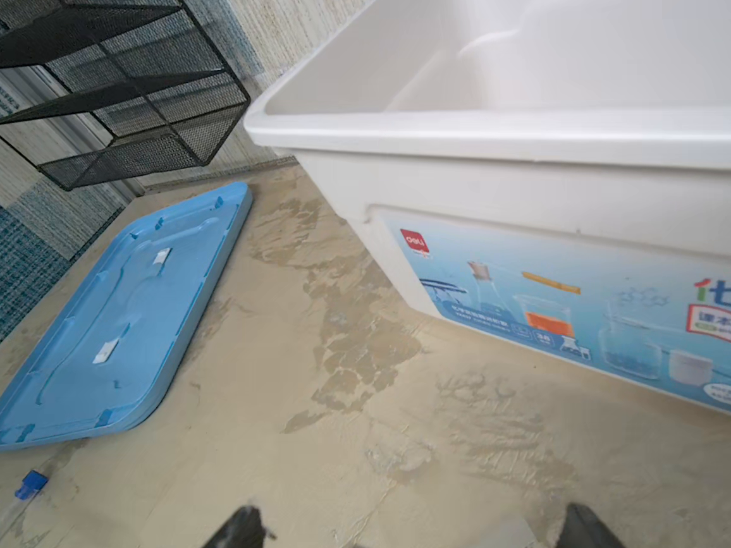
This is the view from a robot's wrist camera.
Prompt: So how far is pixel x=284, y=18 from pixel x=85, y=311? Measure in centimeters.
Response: ~42.3 centimeters

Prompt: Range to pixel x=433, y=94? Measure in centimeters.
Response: ~32.8 centimeters

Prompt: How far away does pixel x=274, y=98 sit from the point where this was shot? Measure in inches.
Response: ~9.8 inches

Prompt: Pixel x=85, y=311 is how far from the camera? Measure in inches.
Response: ~23.2 inches

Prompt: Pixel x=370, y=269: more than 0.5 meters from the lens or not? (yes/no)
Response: no

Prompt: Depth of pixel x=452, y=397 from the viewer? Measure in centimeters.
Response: ~27.3 centimeters

